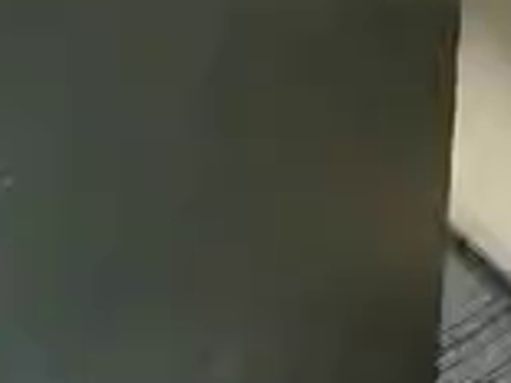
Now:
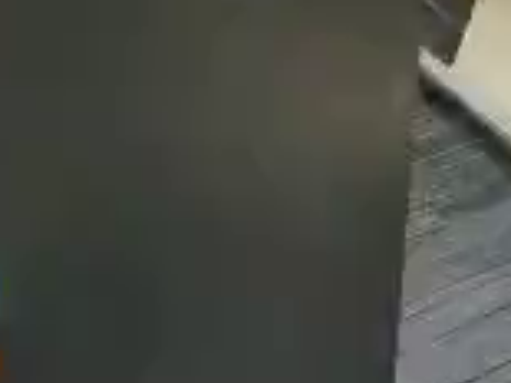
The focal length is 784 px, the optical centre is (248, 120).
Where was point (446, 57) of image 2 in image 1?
hidden
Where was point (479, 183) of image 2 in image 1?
hidden
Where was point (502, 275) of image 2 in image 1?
hidden
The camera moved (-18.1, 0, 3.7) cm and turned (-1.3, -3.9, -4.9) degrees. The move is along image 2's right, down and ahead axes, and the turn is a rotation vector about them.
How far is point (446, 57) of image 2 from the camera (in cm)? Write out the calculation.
Same point in image 1: hidden, so can't triangulate
Depth by eye: about 183.1 cm
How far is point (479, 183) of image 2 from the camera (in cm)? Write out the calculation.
Same point in image 1: hidden, so can't triangulate
Depth by eye: about 152.0 cm
